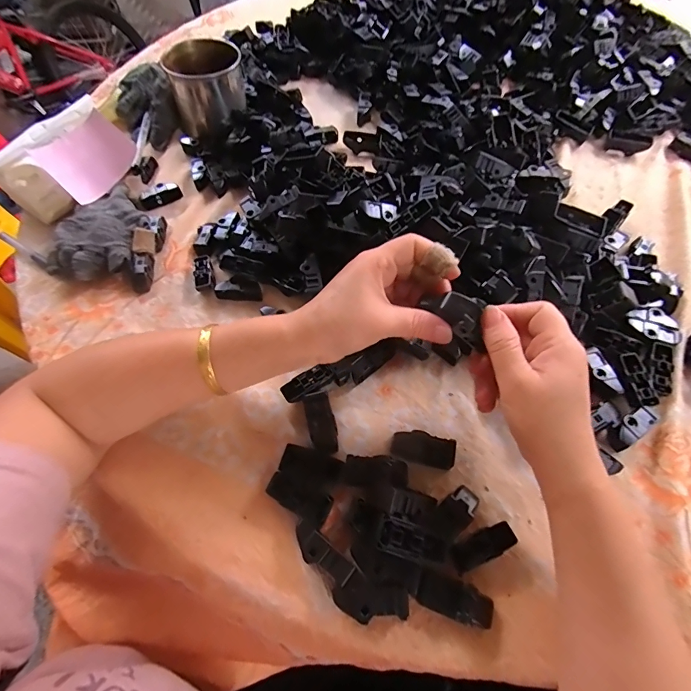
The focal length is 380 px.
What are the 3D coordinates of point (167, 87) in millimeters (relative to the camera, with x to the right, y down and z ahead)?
(-243, -352, 515)

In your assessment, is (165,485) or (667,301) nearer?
(165,485)

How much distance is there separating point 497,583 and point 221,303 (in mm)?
338

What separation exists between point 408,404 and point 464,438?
0.054 meters

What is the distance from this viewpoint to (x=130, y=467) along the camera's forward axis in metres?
0.316

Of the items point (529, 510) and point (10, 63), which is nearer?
point (529, 510)

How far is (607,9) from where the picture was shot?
561mm

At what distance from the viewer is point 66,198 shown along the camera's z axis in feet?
1.437

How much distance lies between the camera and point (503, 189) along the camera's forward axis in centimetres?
37.6

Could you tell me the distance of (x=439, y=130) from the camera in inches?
18.41

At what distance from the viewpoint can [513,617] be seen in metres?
0.264

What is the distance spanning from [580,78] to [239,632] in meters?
0.739

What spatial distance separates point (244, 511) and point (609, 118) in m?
0.622

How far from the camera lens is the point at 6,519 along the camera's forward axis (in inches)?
8.33

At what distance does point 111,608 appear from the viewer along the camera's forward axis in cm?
32.6

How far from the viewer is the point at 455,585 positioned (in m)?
0.260

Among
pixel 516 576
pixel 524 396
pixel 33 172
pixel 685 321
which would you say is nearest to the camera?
pixel 524 396

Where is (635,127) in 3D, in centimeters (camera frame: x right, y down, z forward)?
(36.6, -27.6, 48.5)

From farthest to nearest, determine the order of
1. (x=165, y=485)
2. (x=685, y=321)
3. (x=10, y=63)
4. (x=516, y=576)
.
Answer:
(x=10, y=63) > (x=685, y=321) > (x=165, y=485) > (x=516, y=576)

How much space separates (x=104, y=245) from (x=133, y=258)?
33 mm

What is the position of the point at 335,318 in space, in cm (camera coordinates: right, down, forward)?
(-0.7, -1.8, 25.7)

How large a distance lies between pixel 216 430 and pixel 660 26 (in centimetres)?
82.9

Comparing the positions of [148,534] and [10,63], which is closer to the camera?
[148,534]
